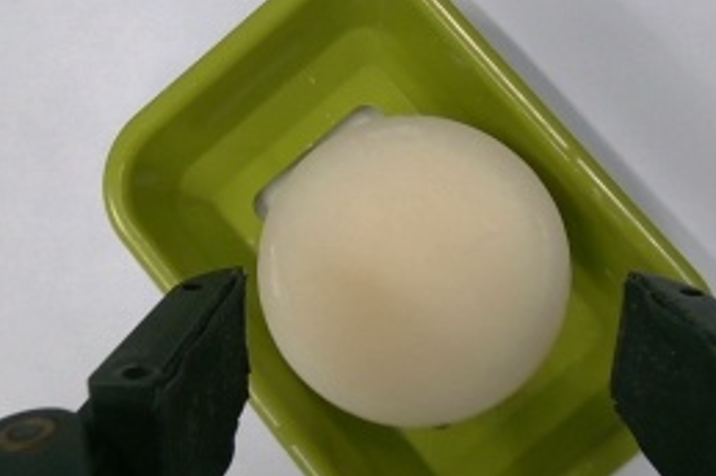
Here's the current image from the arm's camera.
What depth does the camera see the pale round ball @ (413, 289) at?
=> The camera sees the pale round ball @ (413, 289) at a depth of 11.4 cm.
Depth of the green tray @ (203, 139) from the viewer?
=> From the look of it, the green tray @ (203, 139) is 14.8 cm from the camera.
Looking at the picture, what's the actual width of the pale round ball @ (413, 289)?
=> The real-world width of the pale round ball @ (413, 289) is close to 6.2 cm.
